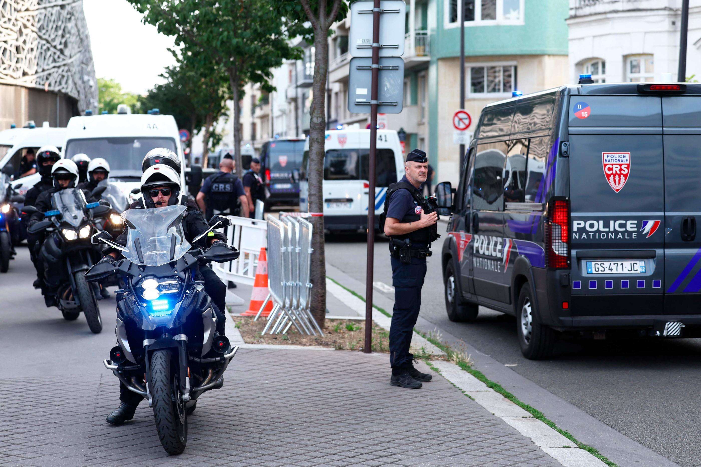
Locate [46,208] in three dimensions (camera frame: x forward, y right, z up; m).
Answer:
(9.46, -3.14, 0.26)

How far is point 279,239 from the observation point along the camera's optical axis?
29.6ft

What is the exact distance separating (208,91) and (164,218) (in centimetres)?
4803

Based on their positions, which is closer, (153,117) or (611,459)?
(611,459)

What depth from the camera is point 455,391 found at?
22.4ft

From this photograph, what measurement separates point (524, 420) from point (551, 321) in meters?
1.86

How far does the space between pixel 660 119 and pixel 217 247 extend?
4.32 meters

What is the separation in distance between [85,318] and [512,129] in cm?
501

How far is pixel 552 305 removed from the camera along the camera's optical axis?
7688 mm

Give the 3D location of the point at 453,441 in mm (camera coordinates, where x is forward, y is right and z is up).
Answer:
(5453, 610, -1235)

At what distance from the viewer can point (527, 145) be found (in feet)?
27.5

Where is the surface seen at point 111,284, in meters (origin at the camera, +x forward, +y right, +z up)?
(10.72, -2.80, -0.59)

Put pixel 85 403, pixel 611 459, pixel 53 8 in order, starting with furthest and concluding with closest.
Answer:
pixel 53 8 → pixel 85 403 → pixel 611 459

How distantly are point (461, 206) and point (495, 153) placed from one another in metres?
1.06

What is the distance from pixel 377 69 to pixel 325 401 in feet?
10.6

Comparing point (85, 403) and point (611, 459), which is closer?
point (611, 459)

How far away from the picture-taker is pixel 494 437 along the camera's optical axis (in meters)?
5.56

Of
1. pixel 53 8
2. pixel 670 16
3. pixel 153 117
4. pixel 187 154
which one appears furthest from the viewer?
pixel 187 154

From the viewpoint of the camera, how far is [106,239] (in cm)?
538

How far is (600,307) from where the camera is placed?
7.68 meters

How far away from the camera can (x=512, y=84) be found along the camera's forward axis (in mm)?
39469

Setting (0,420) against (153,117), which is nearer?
(0,420)

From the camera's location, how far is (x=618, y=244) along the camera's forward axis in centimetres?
769
